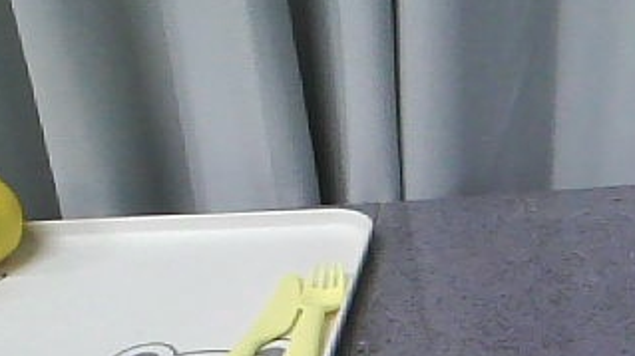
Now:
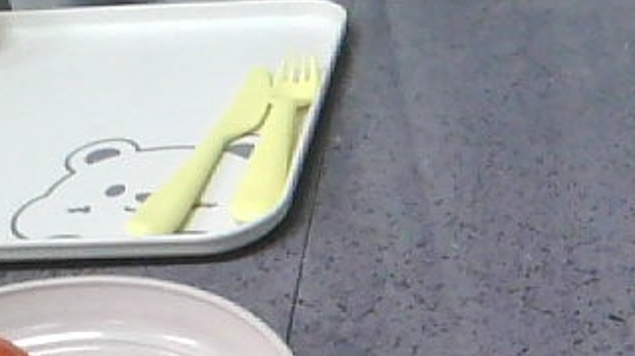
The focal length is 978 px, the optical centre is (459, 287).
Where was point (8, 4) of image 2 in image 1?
[60, 214]
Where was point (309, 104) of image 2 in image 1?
[337, 309]
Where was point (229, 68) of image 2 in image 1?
[262, 274]
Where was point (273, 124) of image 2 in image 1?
[303, 329]
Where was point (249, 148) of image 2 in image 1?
[280, 352]
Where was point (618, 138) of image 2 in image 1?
[626, 344]
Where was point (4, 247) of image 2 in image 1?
out of view
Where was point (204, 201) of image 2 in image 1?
out of view
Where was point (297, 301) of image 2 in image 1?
out of view
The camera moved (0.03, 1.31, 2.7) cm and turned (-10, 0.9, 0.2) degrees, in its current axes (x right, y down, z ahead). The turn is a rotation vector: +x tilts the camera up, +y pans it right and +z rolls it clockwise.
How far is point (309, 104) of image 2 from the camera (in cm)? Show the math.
Same point in image 1: (337, 309)
Lens distortion: small
With the camera's turn undone = (337, 309) rotated by (10, -0.9, -0.2) degrees = (320, 137)
Disparity in y = 137 - 104 = 33 px
Pixels from centre = 137 - 287 = -150 px
Depth = (focal length · move down - pixels from centre · move ahead) / disparity = (978 · 1.31 - (-150) · 2.7) / 33 = (1281.18 - (-405)) / 33 = 1686.18 / 33 = 51.1 cm
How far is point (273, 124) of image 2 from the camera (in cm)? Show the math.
Same point in image 1: (303, 329)
Lens distortion: small
With the camera's turn undone = (303, 329) rotated by (10, -0.9, -0.2) degrees = (286, 158)
Disparity in y = 158 - 124 = 34 px
Pixels from centre = 158 - 287 = -129 px
Depth = (focal length · move down - pixels from centre · move ahead) / disparity = (978 · 1.31 - (-129) · 2.7) / 34 = (1281.18 - (-348.3)) / 34 = 1629.48 / 34 = 47.9 cm
